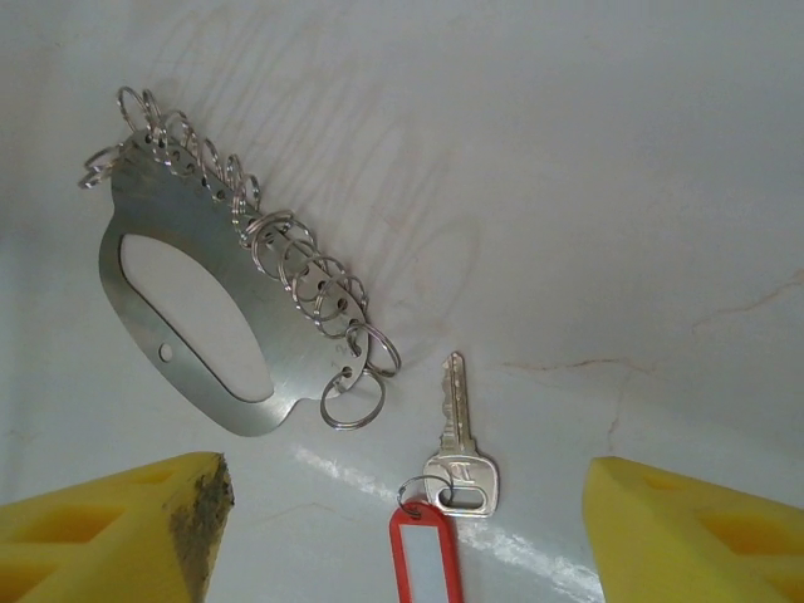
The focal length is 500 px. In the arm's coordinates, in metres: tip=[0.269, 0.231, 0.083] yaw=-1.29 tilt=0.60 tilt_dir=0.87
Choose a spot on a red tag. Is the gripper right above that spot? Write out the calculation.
Red tag: at (400, 553)
Spot straight below the gripper: (484, 410)
Error right in the image: about -0.029 m
Error up in the image: about -0.051 m
Image right, in the arm's axes = (cos(yaw), sin(yaw)) = (cos(-1.29), sin(-1.29)) = (0.277, -0.961)
Image up, in the arm's axes = (-sin(yaw), cos(yaw)) = (0.961, 0.277)
Move = error right * image right + error up * image up = -0.029 * (0.277, -0.961) + (-0.051) * (0.961, 0.277) = (-0.057, 0.014) m
Goal = tip + move = (0.269, 0.231) + (-0.057, 0.014) = (0.212, 0.245) m
Length of the move = sqrt((-0.057)^2 + 0.014^2) = 0.059 m
Lined up (within 0.02 m)? 0.059 >= 0.02, so no
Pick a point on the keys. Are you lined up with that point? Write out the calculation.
Keys: at (461, 475)
Spot straight below the gripper: (484, 410)
Error right in the image: about -0.007 m
Error up in the image: about -0.022 m
Image right, in the arm's axes = (cos(yaw), sin(yaw)) = (cos(-1.29), sin(-1.29)) = (0.277, -0.961)
Image up, in the arm's axes = (-sin(yaw), cos(yaw)) = (0.961, 0.277)
Move = error right * image right + error up * image up = -0.007 * (0.277, -0.961) + (-0.022) * (0.961, 0.277) = (-0.023, 0.001) m
Goal = tip + move = (0.269, 0.231) + (-0.023, 0.001) = (0.246, 0.232) m
Length of the move = sqrt((-0.023)^2 + 0.001^2) = 0.023 m
Lined up (within 0.02 m)? 0.023 >= 0.02, so no
